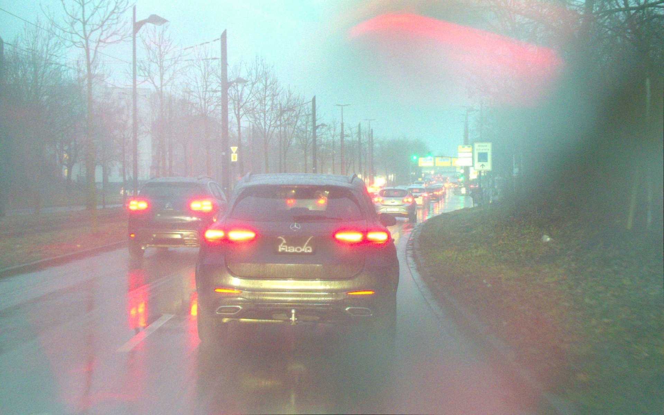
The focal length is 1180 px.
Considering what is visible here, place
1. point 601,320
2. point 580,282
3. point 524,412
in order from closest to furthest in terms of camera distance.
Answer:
point 524,412, point 601,320, point 580,282

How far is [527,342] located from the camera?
1033 centimetres

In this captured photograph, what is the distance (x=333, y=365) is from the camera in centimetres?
998

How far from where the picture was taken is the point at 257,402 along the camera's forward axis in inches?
391

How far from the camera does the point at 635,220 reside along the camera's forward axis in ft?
67.6

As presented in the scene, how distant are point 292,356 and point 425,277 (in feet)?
4.26

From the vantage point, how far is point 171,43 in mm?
39896

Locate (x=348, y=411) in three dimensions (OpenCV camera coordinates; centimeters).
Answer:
(16, 172, 986)

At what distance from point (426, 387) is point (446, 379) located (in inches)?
8.1

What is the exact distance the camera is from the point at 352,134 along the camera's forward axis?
10088 mm

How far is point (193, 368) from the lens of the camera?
390 inches

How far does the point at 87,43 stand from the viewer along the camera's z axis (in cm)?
2946

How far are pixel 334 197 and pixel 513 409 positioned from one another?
2.67 meters

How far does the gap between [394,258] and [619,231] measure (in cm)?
921

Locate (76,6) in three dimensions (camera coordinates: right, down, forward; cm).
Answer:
(-631, -488, 2959)

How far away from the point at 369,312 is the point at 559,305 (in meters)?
3.71

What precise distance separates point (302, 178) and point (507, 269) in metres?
8.38

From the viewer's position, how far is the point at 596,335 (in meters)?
10.4

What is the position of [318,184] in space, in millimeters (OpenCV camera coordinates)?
(-94, -157, 10043)

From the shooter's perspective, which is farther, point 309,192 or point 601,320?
point 601,320

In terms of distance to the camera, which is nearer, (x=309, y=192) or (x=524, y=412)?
(x=524, y=412)

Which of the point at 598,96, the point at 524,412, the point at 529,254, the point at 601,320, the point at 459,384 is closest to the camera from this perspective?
the point at 524,412

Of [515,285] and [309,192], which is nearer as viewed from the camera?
[309,192]
